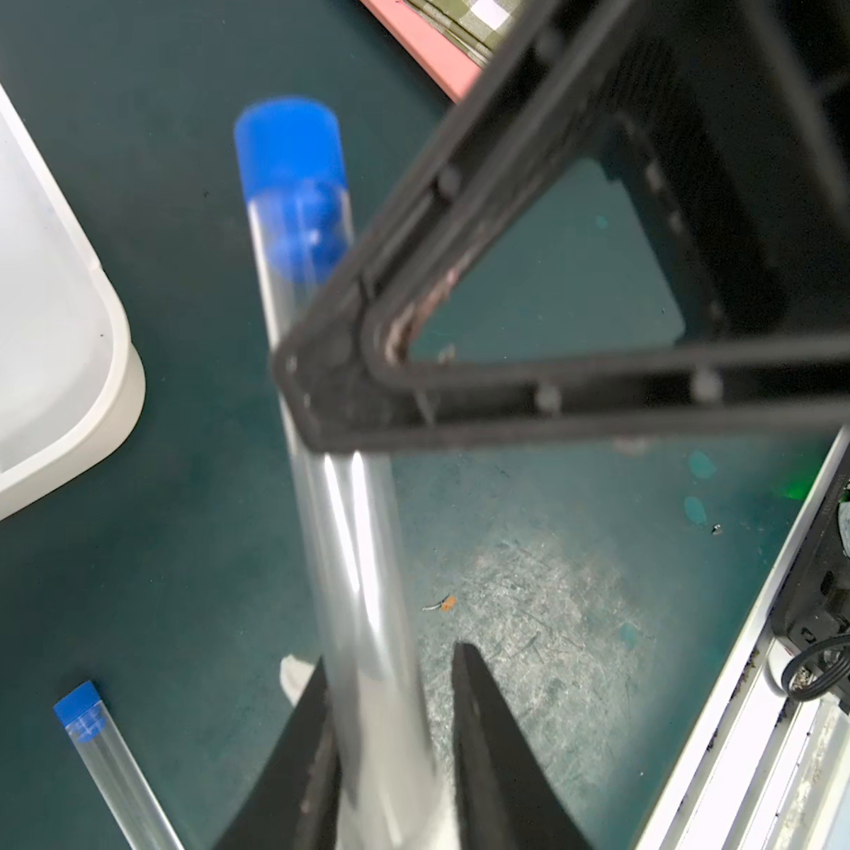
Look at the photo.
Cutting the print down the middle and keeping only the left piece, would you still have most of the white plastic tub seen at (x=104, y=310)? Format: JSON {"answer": "yes"}
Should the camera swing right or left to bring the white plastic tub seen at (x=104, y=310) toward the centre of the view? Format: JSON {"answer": "left"}
